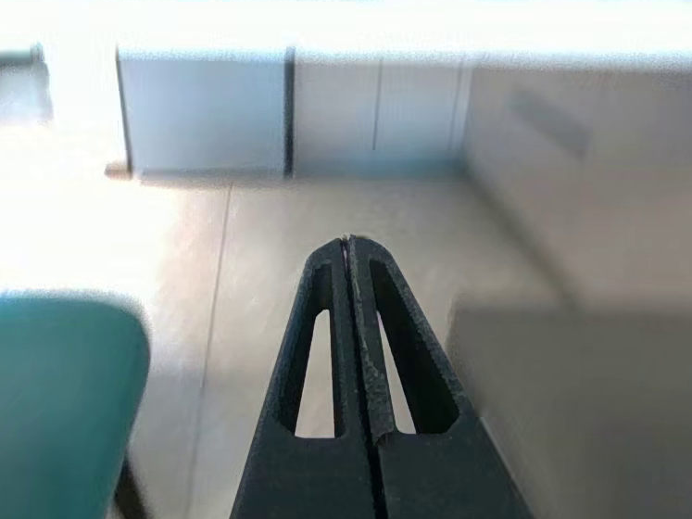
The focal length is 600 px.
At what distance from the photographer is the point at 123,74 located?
2.162 meters

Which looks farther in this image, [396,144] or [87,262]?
[396,144]

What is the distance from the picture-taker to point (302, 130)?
243.6cm

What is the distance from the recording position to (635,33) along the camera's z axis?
0.602 metres

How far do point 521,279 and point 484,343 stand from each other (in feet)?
4.325

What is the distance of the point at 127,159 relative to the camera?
2.322 m

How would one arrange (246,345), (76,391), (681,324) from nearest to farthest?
(76,391) < (681,324) < (246,345)

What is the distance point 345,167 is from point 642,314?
197.1 centimetres

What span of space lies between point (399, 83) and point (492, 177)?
0.533 meters

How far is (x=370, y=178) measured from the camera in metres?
2.479

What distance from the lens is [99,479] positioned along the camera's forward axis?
381 mm

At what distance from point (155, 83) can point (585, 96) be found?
1470 millimetres

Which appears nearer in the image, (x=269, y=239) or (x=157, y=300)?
(x=157, y=300)

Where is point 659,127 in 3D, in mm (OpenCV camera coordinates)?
(636, -269, 1281)

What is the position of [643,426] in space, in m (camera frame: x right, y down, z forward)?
(0.233, 0.132, 0.484)

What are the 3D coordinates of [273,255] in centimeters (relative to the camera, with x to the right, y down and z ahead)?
(-23.2, -1.2, 187.6)

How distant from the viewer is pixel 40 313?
0.485 metres

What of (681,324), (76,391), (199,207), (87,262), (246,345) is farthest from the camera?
(199,207)

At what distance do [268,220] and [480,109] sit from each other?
907mm

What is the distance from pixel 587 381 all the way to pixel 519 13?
341 mm

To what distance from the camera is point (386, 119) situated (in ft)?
8.041

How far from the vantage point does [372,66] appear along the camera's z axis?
2.330 metres

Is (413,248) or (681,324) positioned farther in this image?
(413,248)
